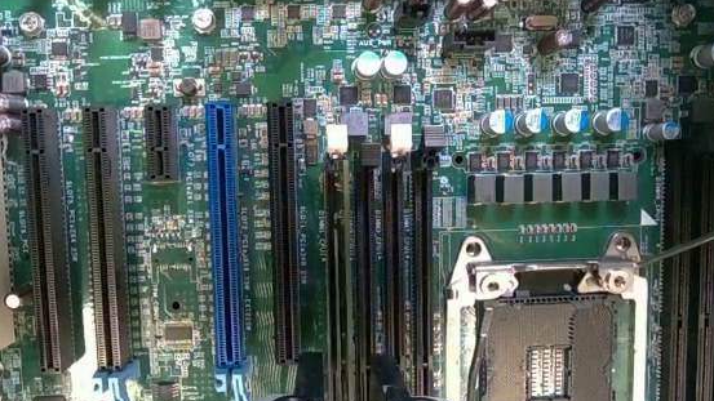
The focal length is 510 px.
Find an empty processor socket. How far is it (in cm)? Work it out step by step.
Pixel: (546, 357)
Edges: (484, 365), (609, 368)
Apparent size = √((609 − 484)² + (368 − 365)²) = 125 px
Actual size ≈ 4.8 cm
Distance = focal length × actual size / apparent size = 510 × 4.8 / 125 = 19.6 cm
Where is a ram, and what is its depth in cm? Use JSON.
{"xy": [342, 299], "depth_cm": 18.3}
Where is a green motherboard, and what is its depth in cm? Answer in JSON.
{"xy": [180, 248], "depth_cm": 18.2}
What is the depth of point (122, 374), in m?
0.17
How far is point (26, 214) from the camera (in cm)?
17.9
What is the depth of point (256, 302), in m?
0.18
